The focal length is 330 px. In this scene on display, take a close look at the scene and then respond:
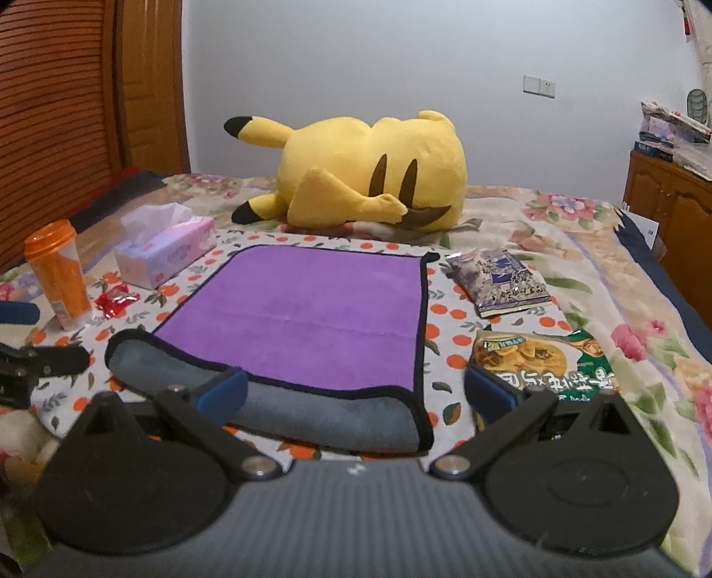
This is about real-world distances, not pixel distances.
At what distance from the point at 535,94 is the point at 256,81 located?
1446 mm

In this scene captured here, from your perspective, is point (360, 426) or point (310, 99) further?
point (310, 99)

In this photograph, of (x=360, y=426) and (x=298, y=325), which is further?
(x=298, y=325)

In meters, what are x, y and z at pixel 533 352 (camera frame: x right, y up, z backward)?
(0.153, -0.054, -0.254)

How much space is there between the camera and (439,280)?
44.0cm

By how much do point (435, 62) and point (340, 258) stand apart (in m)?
1.365

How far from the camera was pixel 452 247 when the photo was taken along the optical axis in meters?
0.584

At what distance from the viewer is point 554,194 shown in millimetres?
820

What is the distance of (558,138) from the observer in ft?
4.261

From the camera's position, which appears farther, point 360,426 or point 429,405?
point 429,405

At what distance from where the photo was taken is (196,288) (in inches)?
16.00

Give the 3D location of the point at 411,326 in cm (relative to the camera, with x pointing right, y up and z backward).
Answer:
(5.7, -3.8, -34.8)

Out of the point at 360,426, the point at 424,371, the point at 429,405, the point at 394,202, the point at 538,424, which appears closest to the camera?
the point at 538,424

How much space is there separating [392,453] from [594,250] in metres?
0.642

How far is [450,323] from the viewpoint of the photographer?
0.359 metres

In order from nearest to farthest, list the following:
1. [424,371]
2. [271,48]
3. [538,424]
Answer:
[538,424] → [424,371] → [271,48]

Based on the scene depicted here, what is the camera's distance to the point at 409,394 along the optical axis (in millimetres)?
233

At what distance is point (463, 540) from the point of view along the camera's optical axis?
36 millimetres

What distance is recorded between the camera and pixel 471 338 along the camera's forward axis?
1.093 ft

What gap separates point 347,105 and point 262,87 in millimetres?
492

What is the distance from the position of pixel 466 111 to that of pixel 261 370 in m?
1.553

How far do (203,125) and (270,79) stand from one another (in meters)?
0.522

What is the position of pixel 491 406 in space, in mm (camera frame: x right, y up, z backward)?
(46, -40, -102)
